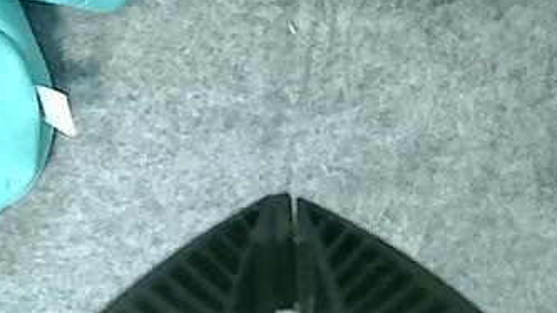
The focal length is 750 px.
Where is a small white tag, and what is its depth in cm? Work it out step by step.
Position in the image: (56, 102)
Opposite edges: (49, 87), (62, 132)
Size in the image = √((62 − 49)² + (132 − 87)²) = 47 px
Real size ≈ 1.4 cm
Depth = focal length × real size ÷ size in the image = 750 × 1.4 ÷ 47 = 22.3 cm
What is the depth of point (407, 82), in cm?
22.4
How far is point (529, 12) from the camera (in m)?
0.218
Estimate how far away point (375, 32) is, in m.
0.221
